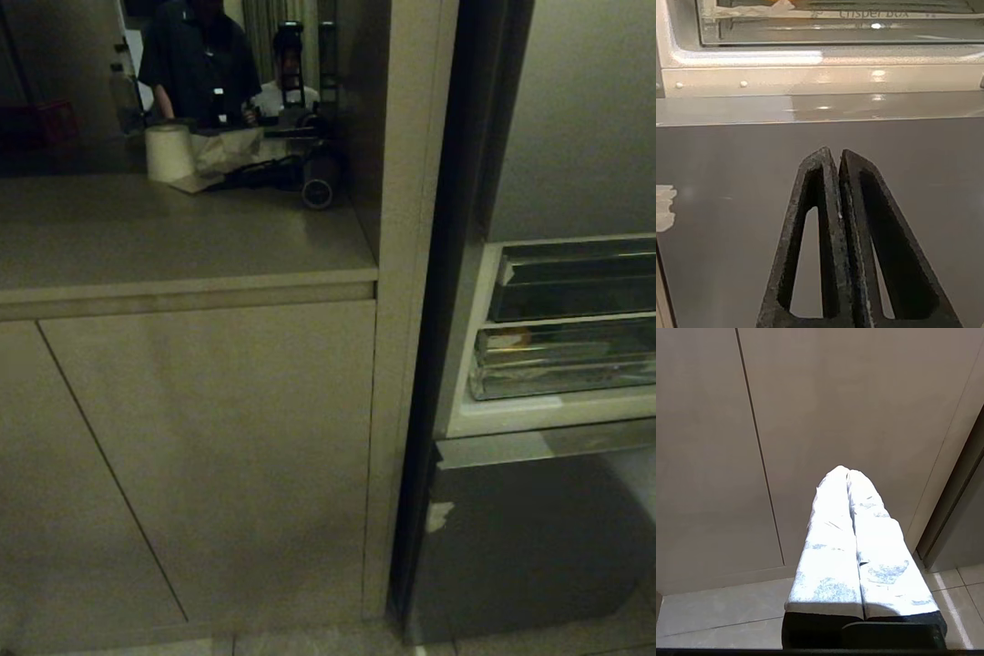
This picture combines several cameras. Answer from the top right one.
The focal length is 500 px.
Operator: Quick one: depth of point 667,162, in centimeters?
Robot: 65.3cm, roughly.
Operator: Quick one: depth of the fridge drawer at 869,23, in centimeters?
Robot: 67.9cm, roughly.
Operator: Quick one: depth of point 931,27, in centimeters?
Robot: 70.0cm, roughly.
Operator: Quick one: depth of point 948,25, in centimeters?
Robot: 70.2cm, roughly.
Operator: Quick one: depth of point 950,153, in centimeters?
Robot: 71.8cm, roughly.
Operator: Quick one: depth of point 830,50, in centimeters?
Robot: 67.7cm, roughly.
